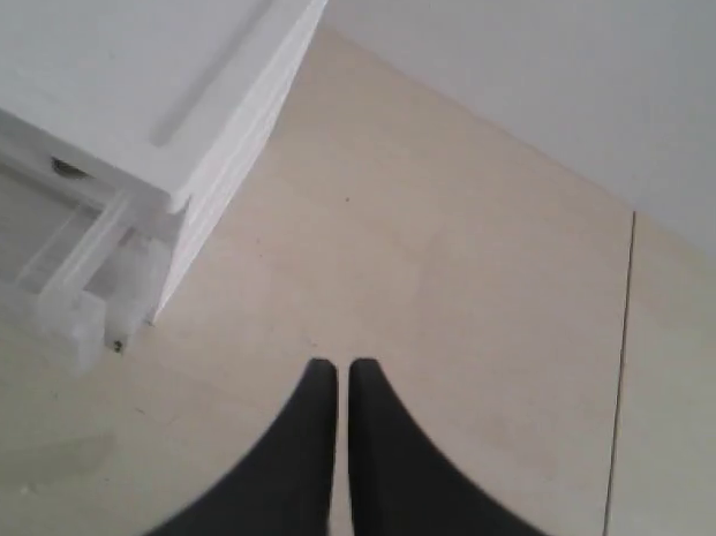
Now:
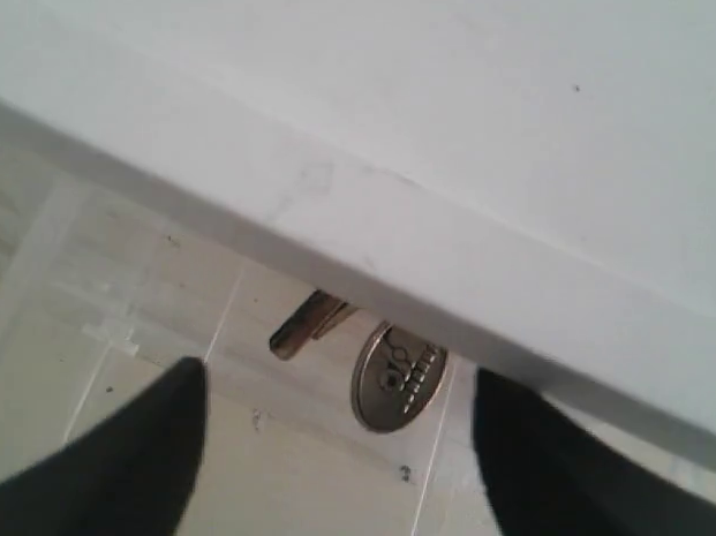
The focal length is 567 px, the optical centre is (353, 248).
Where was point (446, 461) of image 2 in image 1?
[178, 342]
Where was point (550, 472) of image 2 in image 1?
on the gripper
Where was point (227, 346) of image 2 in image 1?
[19, 257]
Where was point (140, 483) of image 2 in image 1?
on the gripper
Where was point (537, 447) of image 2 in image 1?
on the gripper
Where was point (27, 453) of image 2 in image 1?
out of view
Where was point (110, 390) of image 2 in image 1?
out of view
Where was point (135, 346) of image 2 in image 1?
out of view
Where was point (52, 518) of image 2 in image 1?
on the gripper
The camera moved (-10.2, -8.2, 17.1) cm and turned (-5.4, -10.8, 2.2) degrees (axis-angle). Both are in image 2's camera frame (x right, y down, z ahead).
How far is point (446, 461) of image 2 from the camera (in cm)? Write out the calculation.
Match in image 1: (178, 342)
Lens distortion: small
Corrected for the turn = (178, 342) rotated by (5.4, 10.8, -2.2) degrees = (294, 289)
Shift in y = 289 − 461 = -172 px
Pixels from centre = 289 − 248 = 41 px
Depth = (focal length × move down − pixels from centre × move ahead) ÷ shift = (567 × (-8.2) − 41 × 17.1) ÷ (-172) = (-4649.4 − 701.1) ÷ (-172) = -5350.5 ÷ (-172) = 31.1 cm
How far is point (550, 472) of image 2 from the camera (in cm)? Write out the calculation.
Match in image 1: it moves with the camera, so can't triangulate
Depth ≈ 8.3 cm
